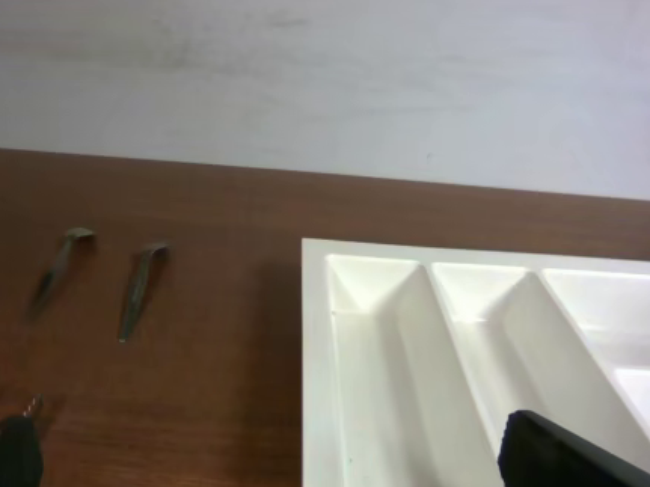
gripper pushed 9 cm where it points... still short of the container near [395, 389]?
Answer: yes
